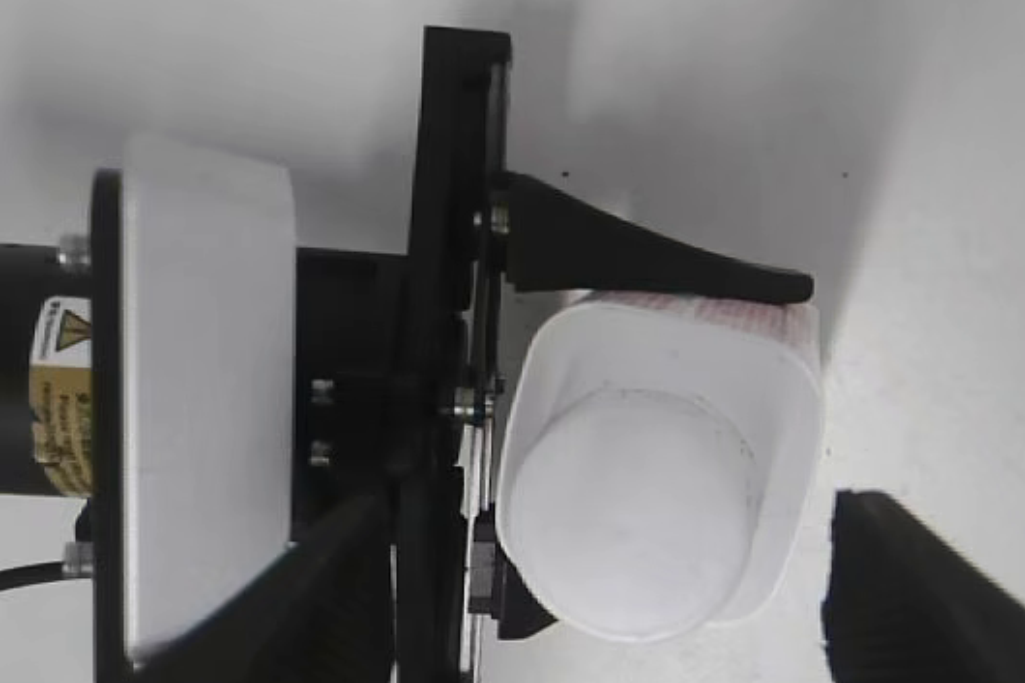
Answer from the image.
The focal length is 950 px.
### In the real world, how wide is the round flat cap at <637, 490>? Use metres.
It's about 0.039 metres across.

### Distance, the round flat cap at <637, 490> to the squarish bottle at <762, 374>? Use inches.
Roughly 1.4 inches.

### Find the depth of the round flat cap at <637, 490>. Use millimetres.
It's 146 millimetres away.

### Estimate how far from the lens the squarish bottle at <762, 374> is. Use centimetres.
I'd say 16.7 centimetres.

